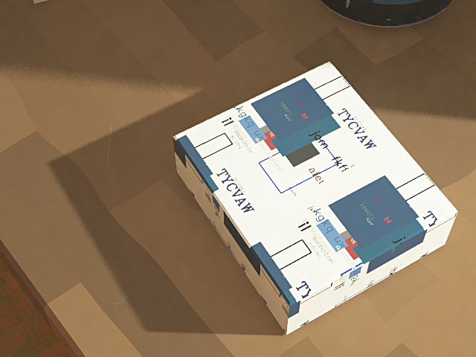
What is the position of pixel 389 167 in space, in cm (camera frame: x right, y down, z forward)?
(5.7, -0.4, 33.2)

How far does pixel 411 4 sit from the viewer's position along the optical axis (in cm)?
38.8

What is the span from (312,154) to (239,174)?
0.095 feet

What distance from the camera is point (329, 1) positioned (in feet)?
1.320

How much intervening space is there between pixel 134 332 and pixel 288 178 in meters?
0.080

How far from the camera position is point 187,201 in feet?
1.166

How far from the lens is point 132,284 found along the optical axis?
0.336 m

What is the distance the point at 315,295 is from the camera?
0.308 m

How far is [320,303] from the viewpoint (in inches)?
12.48

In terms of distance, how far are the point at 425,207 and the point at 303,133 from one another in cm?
5.5

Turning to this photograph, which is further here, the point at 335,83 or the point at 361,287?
the point at 335,83

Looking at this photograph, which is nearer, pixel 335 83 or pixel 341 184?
pixel 341 184

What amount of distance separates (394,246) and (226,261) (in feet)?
0.217

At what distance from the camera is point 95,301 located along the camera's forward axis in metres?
0.332

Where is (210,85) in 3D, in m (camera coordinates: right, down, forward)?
(-0.012, -0.041, 0.387)

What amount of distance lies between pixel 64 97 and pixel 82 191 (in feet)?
0.163

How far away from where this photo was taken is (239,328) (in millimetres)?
326

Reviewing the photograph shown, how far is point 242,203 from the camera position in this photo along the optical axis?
324 millimetres

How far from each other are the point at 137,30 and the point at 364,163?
13.4 cm

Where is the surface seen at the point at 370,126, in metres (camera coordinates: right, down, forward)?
(0.051, -0.020, 0.342)
